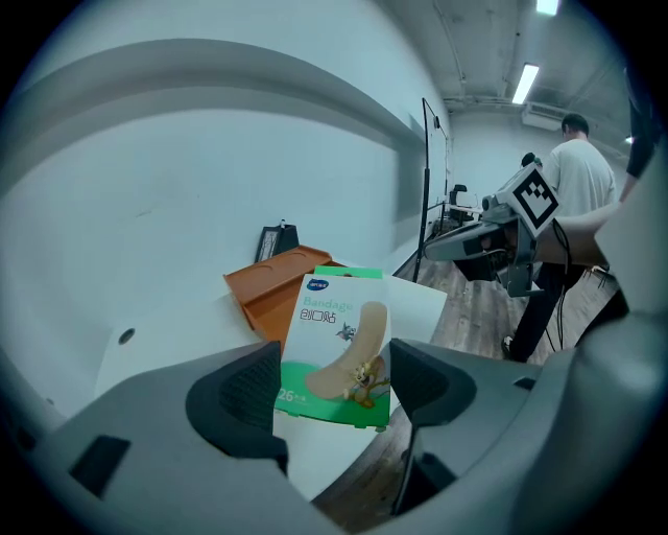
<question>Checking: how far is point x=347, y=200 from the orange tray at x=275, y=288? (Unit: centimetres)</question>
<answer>78.6 cm</answer>
